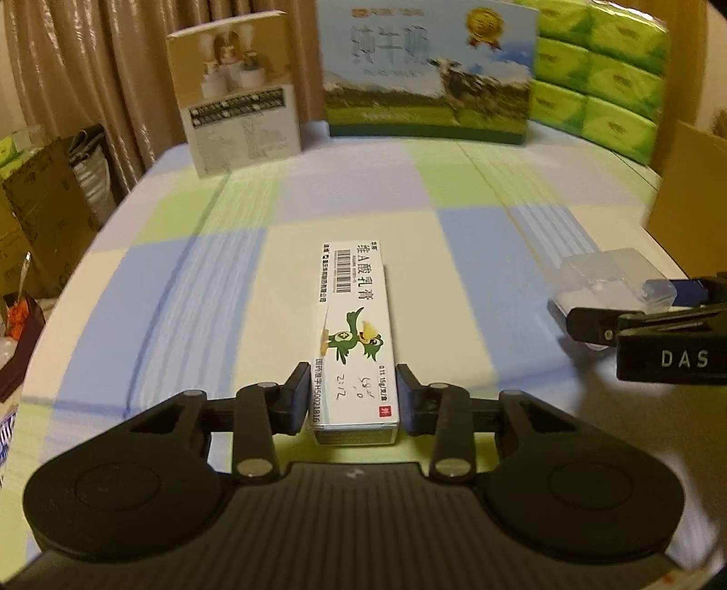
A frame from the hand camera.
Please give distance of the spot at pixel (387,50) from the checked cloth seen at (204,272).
About 325 millimeters.
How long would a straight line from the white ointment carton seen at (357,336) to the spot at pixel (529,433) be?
About 96 millimeters.
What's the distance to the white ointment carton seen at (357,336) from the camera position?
About 154 millimeters.
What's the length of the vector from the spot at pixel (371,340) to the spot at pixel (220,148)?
About 316 millimeters.
